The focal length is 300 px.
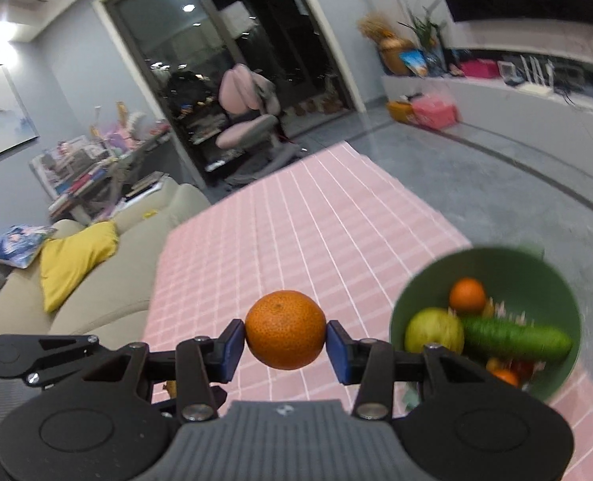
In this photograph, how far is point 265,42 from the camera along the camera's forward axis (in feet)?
10.504

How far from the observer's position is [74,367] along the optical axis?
4.53 inches

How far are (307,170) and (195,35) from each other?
2769 mm

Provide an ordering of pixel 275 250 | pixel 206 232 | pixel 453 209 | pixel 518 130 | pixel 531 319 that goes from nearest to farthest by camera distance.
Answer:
pixel 531 319
pixel 275 250
pixel 206 232
pixel 453 209
pixel 518 130

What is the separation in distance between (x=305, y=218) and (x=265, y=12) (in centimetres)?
372.9

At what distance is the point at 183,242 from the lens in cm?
86.4

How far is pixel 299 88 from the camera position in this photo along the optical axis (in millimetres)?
3672

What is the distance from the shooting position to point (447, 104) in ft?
5.511

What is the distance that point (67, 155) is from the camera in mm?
1586

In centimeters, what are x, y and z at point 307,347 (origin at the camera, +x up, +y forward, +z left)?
(-4.6, 12.3, -0.5)

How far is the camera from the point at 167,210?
1281 millimetres

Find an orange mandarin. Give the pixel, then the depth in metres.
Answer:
(285, 335), 0.122 metres

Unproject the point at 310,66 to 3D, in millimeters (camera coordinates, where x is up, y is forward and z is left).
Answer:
(2367, 3537, -206)

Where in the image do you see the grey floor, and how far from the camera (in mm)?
[488,187], 1103 mm

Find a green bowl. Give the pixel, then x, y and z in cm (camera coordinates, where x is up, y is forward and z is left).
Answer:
[416,290], at (-5.1, 29.4, -12.8)

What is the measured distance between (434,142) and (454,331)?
1703mm

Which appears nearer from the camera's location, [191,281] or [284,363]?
[284,363]

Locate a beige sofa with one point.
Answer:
[104, 298]

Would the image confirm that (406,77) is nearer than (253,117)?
Yes

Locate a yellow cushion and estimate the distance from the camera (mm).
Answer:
(74, 259), 1028 mm

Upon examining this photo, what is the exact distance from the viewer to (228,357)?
0.100 m

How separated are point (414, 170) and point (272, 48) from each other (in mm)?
2960

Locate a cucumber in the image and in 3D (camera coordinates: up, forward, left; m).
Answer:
(516, 339), at (-0.087, 0.206, -0.204)
